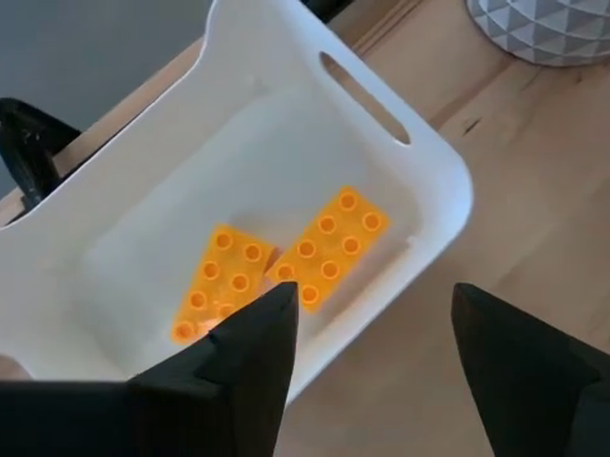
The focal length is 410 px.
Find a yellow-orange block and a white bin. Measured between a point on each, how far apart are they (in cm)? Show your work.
Yellow-orange block: at (348, 226), depth ≈ 21.2 cm
White bin: at (60, 287), depth ≈ 22.4 cm
Offset across the image ≈ 16.2 cm
Depth offset = 22.4 - 21.2 = 1.2 cm
Distance = √(offset across the image² + depth offset²) = √(16.2² + 1.2²) = 16.2 cm
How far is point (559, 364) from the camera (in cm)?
6.5
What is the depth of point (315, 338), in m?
0.226
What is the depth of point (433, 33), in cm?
25.1
